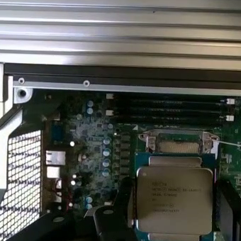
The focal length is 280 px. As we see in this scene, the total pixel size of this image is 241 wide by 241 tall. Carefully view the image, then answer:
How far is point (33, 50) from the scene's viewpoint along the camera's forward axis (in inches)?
15.29

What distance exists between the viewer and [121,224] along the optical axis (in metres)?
0.097

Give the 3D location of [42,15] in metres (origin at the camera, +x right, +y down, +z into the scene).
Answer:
(-0.104, -0.143, 0.385)

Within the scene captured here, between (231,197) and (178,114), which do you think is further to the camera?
(178,114)

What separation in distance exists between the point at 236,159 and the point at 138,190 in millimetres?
243

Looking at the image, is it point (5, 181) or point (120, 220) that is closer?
point (120, 220)

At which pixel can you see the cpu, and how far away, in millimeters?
(172, 202), 141 millimeters

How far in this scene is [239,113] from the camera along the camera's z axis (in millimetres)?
339

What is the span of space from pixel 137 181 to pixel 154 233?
27 mm

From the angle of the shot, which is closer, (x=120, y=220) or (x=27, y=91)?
(x=120, y=220)

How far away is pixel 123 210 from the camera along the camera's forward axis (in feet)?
0.367

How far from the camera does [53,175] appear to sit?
351 mm

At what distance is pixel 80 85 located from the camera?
8.33 inches

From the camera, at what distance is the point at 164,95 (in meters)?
0.349

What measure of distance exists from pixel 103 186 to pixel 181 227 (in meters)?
0.241

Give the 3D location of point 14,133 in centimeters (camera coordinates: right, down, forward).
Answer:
(-9.0, 1.1, 25.0)

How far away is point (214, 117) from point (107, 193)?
0.169 m

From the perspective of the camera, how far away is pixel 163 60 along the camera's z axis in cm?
36.9
